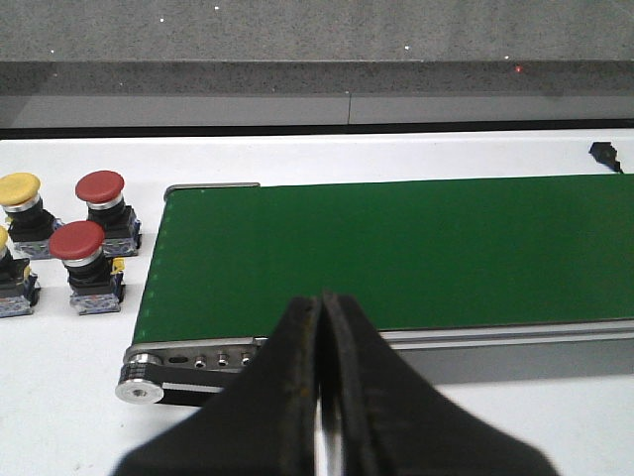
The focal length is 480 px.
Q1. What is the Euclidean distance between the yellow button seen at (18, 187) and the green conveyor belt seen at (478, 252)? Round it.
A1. 0.37 m

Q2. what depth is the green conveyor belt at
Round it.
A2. 0.36 m

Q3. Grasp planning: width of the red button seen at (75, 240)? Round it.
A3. 0.04 m

